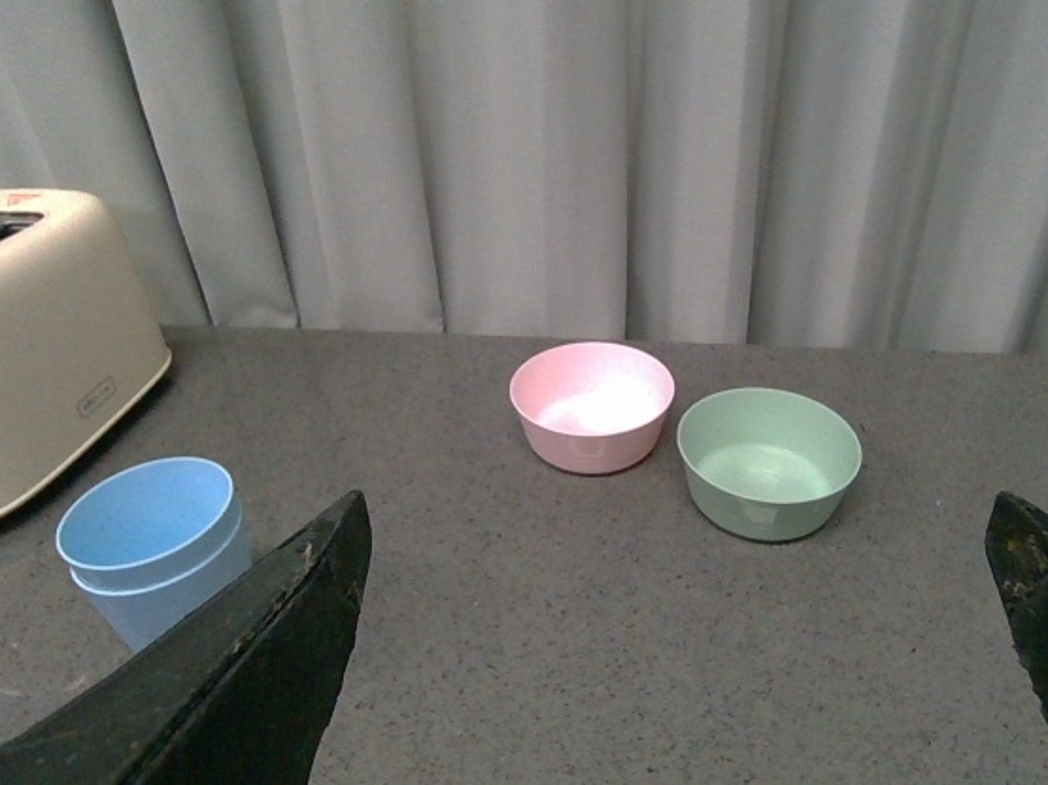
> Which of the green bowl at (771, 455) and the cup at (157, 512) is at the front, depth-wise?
The cup sits closer.
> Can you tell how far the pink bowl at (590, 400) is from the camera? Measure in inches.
Around 23.9in.
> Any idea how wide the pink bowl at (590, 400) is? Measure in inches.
I'd say 4.5in.
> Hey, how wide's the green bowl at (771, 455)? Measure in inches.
4.5in, roughly.
